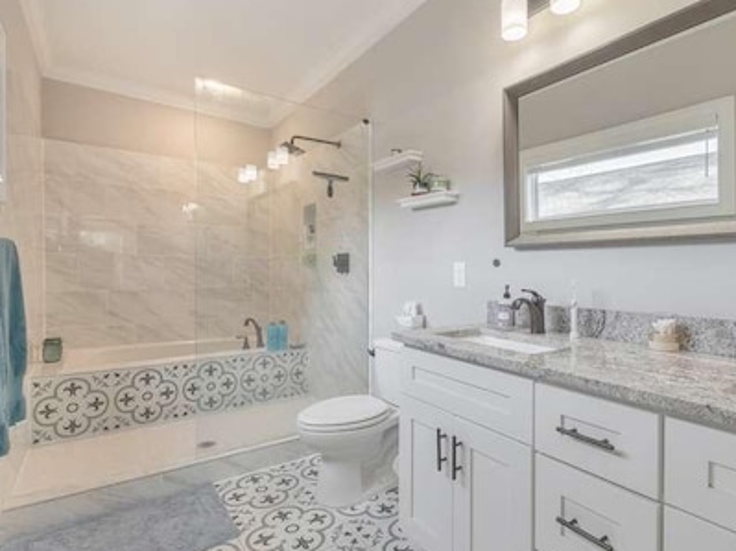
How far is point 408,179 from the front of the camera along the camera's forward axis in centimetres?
244

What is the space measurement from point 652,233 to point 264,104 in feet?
9.60

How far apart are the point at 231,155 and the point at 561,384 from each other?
113 inches

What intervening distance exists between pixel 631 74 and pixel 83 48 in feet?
11.2

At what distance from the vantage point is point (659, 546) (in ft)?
2.62

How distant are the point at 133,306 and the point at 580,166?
340cm

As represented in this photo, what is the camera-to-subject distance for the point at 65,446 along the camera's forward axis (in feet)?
8.82

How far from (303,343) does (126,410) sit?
3.84ft

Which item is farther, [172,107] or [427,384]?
[172,107]

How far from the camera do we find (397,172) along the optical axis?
2.52 m

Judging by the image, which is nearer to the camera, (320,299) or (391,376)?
(391,376)

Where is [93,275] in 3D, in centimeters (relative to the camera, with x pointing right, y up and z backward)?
(-204, -1, -349)

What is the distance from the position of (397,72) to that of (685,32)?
156 cm

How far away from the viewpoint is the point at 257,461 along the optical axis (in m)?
2.61

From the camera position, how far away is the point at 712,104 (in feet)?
3.85

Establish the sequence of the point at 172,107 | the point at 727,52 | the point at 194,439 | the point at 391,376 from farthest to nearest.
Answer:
the point at 172,107, the point at 194,439, the point at 391,376, the point at 727,52

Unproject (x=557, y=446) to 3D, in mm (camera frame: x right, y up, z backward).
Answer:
(498, -445, -1032)

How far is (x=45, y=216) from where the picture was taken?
3378 millimetres

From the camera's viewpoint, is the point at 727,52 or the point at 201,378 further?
the point at 201,378

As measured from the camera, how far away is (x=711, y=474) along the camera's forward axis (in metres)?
0.72

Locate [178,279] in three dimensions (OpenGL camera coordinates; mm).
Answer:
(-1530, -42, -3736)

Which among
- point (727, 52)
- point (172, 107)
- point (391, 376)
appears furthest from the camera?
point (172, 107)

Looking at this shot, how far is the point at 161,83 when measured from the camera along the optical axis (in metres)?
3.64
